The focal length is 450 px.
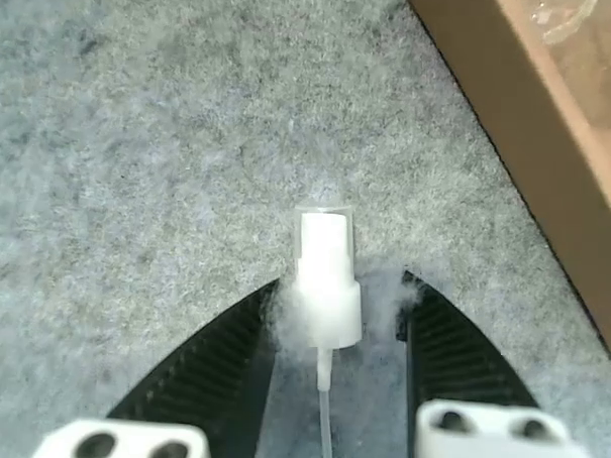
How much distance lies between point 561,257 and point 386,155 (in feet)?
0.23

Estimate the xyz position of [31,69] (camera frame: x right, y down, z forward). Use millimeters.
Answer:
(-81, -47, 135)

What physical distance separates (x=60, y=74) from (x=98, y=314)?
0.07 m

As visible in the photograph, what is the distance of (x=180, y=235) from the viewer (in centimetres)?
14.4

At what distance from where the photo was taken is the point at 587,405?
0.17 meters

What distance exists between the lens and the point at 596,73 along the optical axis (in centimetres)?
15.6

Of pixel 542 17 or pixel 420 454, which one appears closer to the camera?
pixel 420 454

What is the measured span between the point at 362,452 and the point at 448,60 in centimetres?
13.5

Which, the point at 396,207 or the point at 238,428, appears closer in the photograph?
the point at 238,428

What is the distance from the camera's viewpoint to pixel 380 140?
0.490 feet

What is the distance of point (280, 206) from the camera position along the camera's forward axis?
0.15m

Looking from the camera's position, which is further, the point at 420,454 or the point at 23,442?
the point at 23,442

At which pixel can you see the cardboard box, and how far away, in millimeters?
(529, 135), 131 millimeters

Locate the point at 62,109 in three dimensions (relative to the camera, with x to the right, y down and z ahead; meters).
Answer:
(-0.073, -0.036, 0.137)

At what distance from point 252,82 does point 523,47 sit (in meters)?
0.08

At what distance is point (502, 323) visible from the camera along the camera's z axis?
161 millimetres

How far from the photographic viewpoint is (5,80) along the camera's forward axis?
0.439 feet

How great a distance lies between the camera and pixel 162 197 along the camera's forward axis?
14.2cm
